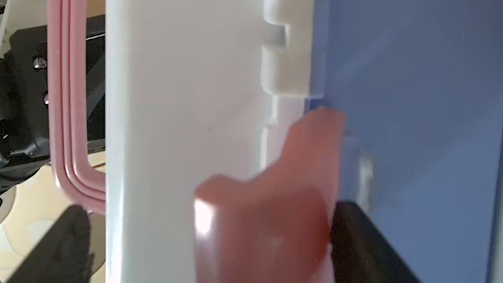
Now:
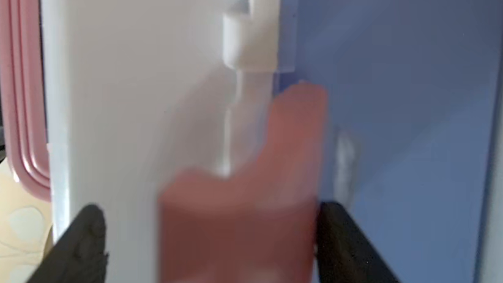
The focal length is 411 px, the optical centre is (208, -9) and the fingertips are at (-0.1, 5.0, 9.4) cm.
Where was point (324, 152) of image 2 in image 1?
[342, 167]
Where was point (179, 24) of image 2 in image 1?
[224, 54]
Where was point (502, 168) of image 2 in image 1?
out of view
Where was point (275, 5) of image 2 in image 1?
[308, 41]
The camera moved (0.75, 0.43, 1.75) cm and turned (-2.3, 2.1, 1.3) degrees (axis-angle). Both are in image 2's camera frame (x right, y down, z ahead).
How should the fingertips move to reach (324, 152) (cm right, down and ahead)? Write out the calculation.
Same point in image 1: (342, 167)
Lens distortion: small
With the camera's turn undone = (342, 167) rotated by (2.3, -2.1, -1.3) degrees = (327, 143)
Shift in y = 143 - 152 = -9 px, too small to triangulate
Depth by eye: about 9.2 cm
Right of the camera: about 2.6 cm
Down from the camera: about 3.4 cm
Offset = (right, down, depth) - fingertips = (2.6, 3.4, 9.2) - (-0.1, 5.0, 9.4) = (2.7, -1.6, -0.2) cm
Between the fingers? maybe
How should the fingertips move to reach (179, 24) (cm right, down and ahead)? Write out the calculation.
Same point in image 1: (224, 54)
Lens distortion: small
With the camera's turn undone = (224, 54) rotated by (2.3, -2.1, -1.3) degrees = (210, 37)
Shift in x = 210 - 179 = 31 px
Pixels from centre = 210 - 208 = 2 px
Depth = (focal length * move right - pixels from centre * move ahead) / shift = (411 * 0.75 - 2 * 1.75) / 31 = (308.25 - 3.5) / 31 = 304.75 / 31 = 9.8 cm
Right of the camera = (x - centre x) * depth / focal length = (179 - 208) * 9.8 / 411 = -0.7 cm
Down from the camera = (y - centre y) * depth / focal length = (24 - (-9)) * 9.8 / 411 = 0.8 cm
Offset = (right, down, depth) - fingertips = (-0.7, 0.8, 9.8) - (-0.1, 5.0, 9.4) = (-0.6, -4.2, 0.4) cm
Between the fingers? no
